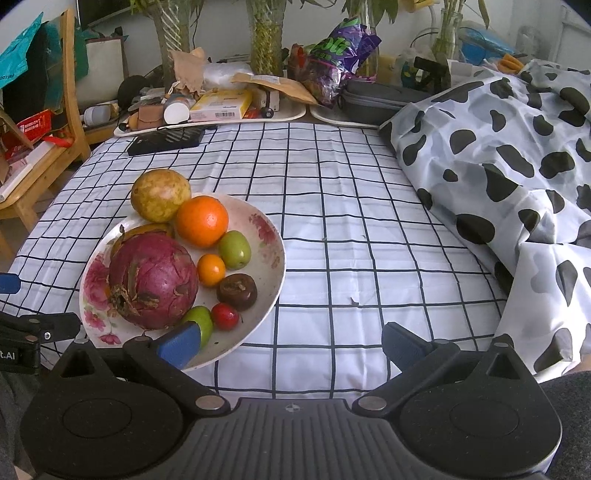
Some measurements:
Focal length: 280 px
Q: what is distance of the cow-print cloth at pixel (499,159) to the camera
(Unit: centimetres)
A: Roughly 28.9 cm
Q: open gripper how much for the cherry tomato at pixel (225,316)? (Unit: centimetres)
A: Roughly 2.3 cm
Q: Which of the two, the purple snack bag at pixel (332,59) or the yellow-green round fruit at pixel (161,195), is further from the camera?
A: The purple snack bag
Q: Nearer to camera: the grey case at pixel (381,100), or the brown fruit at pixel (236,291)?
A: The brown fruit
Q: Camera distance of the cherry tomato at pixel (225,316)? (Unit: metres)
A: Roughly 0.201 m
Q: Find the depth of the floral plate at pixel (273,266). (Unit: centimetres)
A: Roughly 23.9 cm
